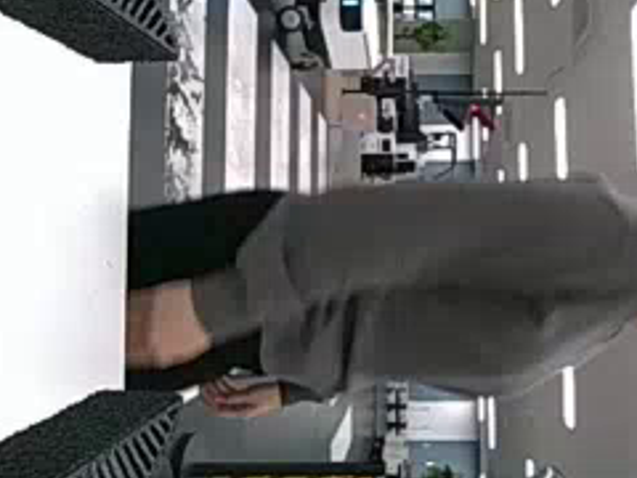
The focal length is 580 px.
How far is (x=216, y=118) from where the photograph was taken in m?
3.071

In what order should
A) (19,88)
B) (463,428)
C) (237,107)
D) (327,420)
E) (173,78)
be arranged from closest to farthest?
(19,88) → (173,78) → (237,107) → (327,420) → (463,428)

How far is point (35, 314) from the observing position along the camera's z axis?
0.488m

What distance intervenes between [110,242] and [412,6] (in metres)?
10.384

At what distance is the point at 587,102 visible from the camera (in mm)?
5245

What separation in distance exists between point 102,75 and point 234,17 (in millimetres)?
2988

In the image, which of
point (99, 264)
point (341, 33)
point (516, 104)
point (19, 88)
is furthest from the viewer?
point (516, 104)

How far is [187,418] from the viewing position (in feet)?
8.797

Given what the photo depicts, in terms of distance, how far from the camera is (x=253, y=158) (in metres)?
3.698

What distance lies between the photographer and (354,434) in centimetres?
895.4

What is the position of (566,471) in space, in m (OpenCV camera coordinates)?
(2.746, 2.582, 6.129)

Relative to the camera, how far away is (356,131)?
7189 mm

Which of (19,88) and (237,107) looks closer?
(19,88)

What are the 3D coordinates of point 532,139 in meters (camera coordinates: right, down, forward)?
(3.015, -1.407, 7.791)

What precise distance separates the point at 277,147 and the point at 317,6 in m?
1.121

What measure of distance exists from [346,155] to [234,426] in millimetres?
4712

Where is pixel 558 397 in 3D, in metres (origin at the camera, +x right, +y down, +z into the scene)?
(2.781, 1.836, 6.414)

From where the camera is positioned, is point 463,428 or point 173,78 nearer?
point 173,78

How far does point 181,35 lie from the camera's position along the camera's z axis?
2.623 m

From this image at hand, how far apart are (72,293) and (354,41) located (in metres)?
4.259

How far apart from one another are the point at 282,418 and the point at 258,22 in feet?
9.271

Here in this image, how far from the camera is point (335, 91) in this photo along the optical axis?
259.45 inches
